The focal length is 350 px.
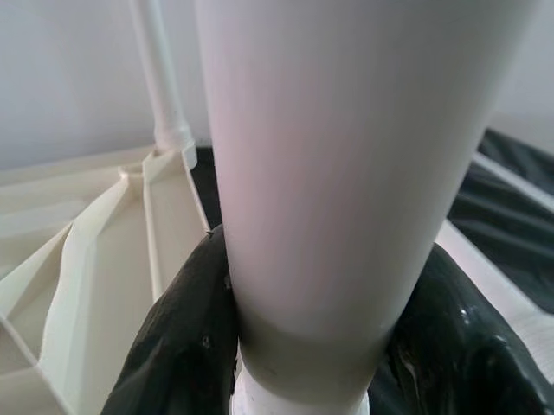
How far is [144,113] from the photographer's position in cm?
48.1

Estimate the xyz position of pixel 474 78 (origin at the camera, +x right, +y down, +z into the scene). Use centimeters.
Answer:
(2.7, -1.7, 4.8)

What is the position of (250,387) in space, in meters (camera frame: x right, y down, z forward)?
(-0.006, 0.044, 0.082)

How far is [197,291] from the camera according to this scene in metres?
0.062

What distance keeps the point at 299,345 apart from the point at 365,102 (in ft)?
0.142

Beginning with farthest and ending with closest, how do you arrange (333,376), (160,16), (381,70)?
(160,16), (333,376), (381,70)

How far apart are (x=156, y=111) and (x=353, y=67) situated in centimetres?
47.5

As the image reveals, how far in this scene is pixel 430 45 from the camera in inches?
1.72

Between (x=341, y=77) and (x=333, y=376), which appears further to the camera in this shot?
(x=333, y=376)

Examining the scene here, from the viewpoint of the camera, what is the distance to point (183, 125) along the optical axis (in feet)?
1.625

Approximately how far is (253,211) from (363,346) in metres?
0.033

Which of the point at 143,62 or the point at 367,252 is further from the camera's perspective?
the point at 143,62

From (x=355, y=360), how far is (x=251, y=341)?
0.020m

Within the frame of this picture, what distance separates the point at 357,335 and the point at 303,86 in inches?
1.70

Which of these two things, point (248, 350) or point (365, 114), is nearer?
point (365, 114)

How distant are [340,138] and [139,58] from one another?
47.2 centimetres

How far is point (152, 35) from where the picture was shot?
1.440ft

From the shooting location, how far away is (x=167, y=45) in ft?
1.471

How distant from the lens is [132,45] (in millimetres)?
440

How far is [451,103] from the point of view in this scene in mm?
49

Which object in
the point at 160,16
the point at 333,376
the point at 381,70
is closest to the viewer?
the point at 381,70

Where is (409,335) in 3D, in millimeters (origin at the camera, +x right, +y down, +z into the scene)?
(24, 24, 62)

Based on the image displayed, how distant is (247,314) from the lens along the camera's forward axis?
66 mm
